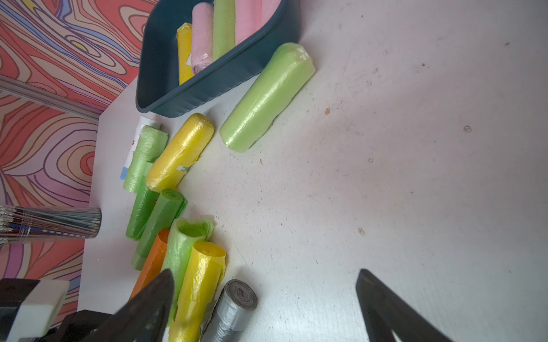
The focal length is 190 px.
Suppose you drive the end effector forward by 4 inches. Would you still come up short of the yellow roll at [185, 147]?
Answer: yep
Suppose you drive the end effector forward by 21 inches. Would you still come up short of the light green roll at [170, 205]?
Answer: nope
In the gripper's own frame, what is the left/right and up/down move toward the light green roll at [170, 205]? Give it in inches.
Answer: left 6.7 inches / down 4.6 inches
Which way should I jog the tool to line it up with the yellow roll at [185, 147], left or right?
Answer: left
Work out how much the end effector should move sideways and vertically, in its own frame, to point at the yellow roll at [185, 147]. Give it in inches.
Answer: left 5.5 inches / down 1.1 inches
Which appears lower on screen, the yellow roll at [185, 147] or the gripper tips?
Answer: the gripper tips
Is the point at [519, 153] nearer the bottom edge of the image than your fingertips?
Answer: nope
